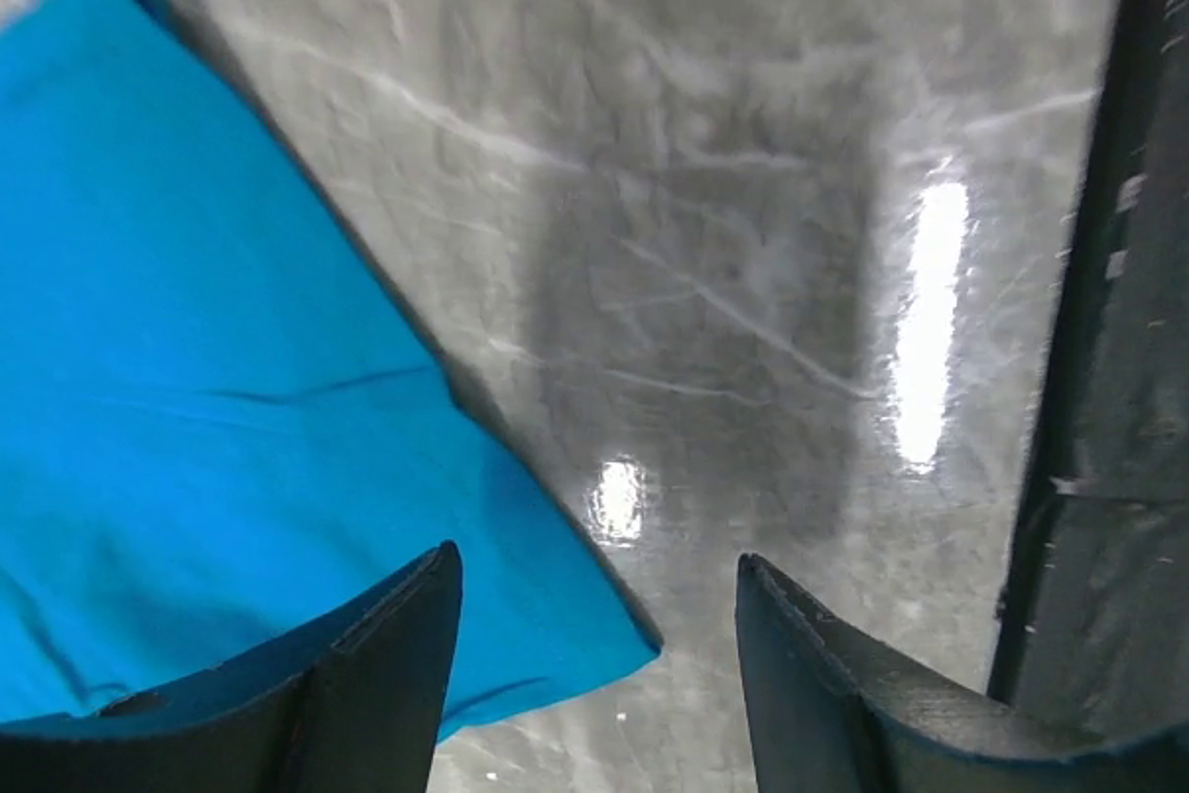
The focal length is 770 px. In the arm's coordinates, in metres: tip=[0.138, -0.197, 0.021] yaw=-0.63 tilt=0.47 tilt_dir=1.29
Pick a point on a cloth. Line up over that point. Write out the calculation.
Cloth: pixel (239, 441)
Spot straight below the gripper: (615, 523)
Error right in the image ≈ -0.085 m
Error up in the image ≈ 0.013 m
Image right, in the arm's axes = (cos(yaw), sin(yaw)) = (cos(-0.63), sin(-0.63)) = (0.808, -0.589)
Image up, in the arm's axes = (-sin(yaw), cos(yaw)) = (0.589, 0.808)
Move = error right × image right + error up × image up = -0.085 × (0.808, -0.589) + 0.013 × (0.589, 0.808) = (-0.061, 0.061) m
Goal = tip + move = (0.138, -0.197) + (-0.061, 0.061) = (0.077, -0.136) m
Length of the move = √((-0.061)² + 0.061²) = 0.086 m
Lined up before moving (within 0.02 m)? 0.086 ≥ 0.02, so no
